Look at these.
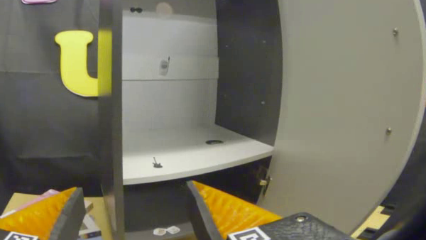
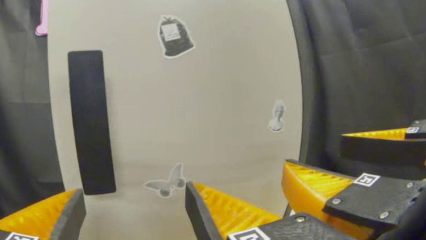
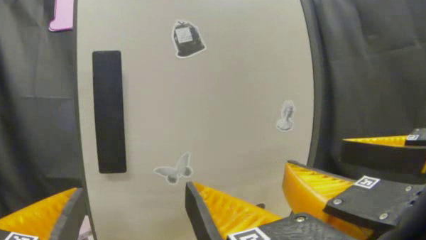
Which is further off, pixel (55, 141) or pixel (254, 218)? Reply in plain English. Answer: Comparing how far pixel (55, 141) and pixel (254, 218) are from the camera, the farther is pixel (55, 141).
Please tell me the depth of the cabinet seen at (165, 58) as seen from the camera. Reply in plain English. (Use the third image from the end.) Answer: The cabinet seen at (165, 58) is at a depth of 32.3 centimeters.
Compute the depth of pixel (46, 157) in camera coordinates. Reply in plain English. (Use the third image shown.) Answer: Pixel (46, 157) appears at a camera distance of 46.7 centimeters.
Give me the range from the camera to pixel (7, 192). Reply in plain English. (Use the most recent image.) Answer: The depth of pixel (7, 192) is 44.4 centimeters.
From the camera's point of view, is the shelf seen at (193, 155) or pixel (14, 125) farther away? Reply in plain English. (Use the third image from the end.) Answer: In terms of distance to the camera, between pixel (14, 125) and the shelf seen at (193, 155) the larger belongs to pixel (14, 125).
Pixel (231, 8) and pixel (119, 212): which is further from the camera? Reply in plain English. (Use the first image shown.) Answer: Between pixel (231, 8) and pixel (119, 212), the object deeper in the scene is pixel (231, 8).
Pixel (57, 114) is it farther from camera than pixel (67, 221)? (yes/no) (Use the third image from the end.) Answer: Yes.
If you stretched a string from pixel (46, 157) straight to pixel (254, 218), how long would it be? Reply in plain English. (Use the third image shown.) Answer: Pixel (46, 157) and pixel (254, 218) sit about 56.8 centimeters from each other.
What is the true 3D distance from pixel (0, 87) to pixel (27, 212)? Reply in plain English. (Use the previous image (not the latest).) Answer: The segment joining pixel (0, 87) and pixel (27, 212) has a length of 52.7 centimeters.
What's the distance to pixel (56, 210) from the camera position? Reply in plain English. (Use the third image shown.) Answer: Pixel (56, 210) has a depth from the camera of 9.4 centimeters.
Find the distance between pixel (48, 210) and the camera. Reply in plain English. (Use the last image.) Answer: From the lens, pixel (48, 210) is about 9.1 centimeters away.
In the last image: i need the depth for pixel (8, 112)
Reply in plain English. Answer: Pixel (8, 112) sits 41.4 centimeters from the camera.
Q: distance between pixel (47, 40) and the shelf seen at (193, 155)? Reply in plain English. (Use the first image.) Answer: Taking depth into account, pixel (47, 40) and the shelf seen at (193, 155) are 42.4 centimeters apart.
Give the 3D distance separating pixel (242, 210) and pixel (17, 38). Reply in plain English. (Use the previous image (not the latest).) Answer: The estimated distance from pixel (17, 38) to pixel (242, 210) is 61.9 centimeters.
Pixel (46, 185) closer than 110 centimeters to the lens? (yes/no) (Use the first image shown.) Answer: Yes.
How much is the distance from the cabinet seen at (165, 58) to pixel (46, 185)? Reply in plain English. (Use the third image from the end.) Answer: The distance of the cabinet seen at (165, 58) from pixel (46, 185) is about 46.4 centimeters.
